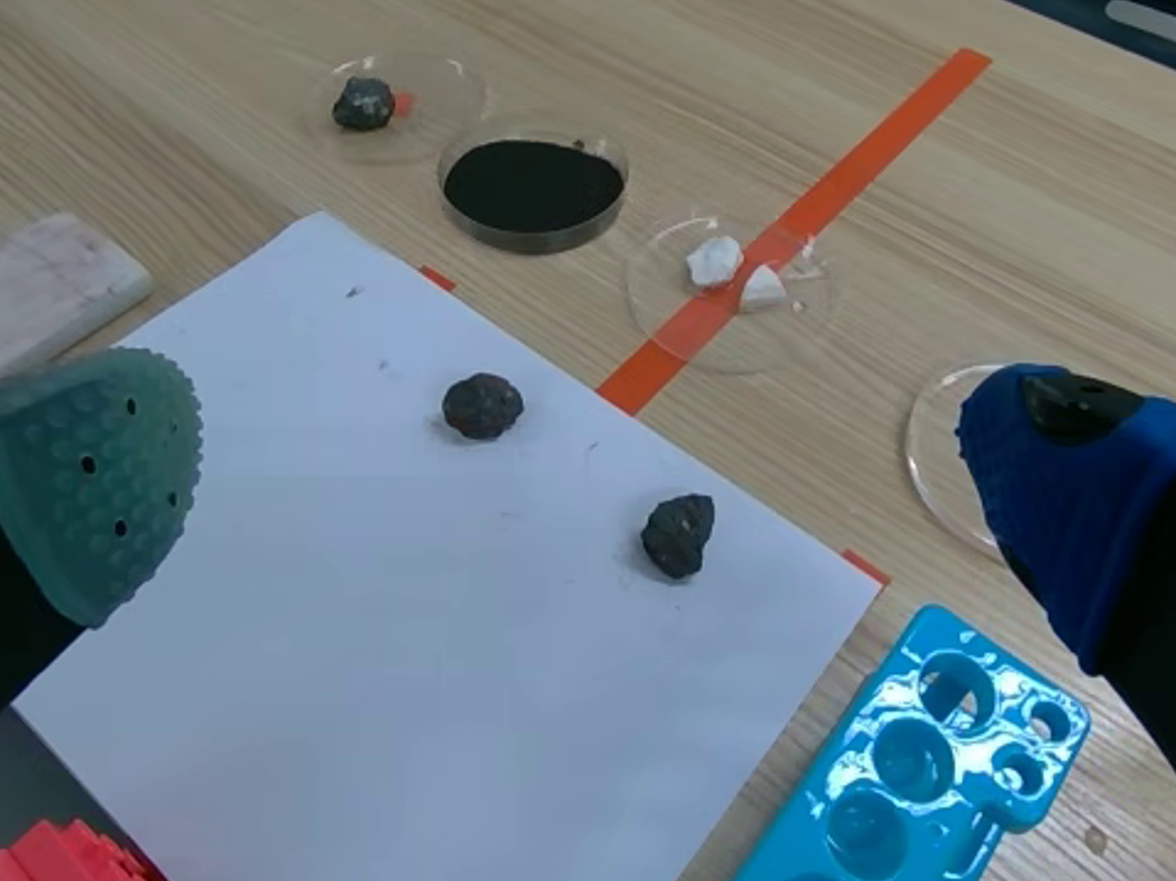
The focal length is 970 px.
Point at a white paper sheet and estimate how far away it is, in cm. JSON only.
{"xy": [408, 720], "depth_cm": 30.4}
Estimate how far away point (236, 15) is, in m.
0.53
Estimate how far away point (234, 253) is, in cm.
42.1
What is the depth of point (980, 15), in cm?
56.6
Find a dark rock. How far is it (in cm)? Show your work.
Position in the image: (676, 531)
Edges: (664, 573), (688, 495)
Span in pixels = sqrt((688 - 664)^2 + (573 - 495)^2) = 82 px
Real span ≈ 2.8 cm
Distance = focal length * real span / span in pixels = 970 * 2.8 / 82 = 33.1 cm
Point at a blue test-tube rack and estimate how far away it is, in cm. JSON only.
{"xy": [948, 757], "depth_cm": 23.4}
